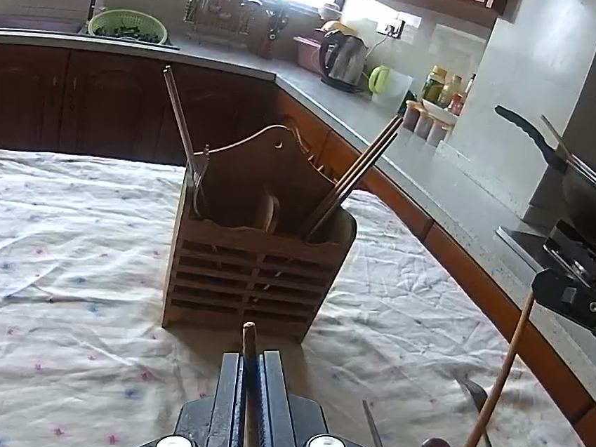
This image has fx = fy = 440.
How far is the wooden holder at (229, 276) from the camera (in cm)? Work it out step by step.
Actual size ≈ 14.7 cm
Edge pixels: (176, 221), (353, 239)
Apparent size = sqrt((353 - 176)^2 + (239 - 221)^2) = 178 px
Distance = focal length * actual size / apparent size = 440 * 14.7 / 178 = 36.3 cm
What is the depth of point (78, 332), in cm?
34.8
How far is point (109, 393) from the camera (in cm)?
30.8
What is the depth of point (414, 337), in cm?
47.4
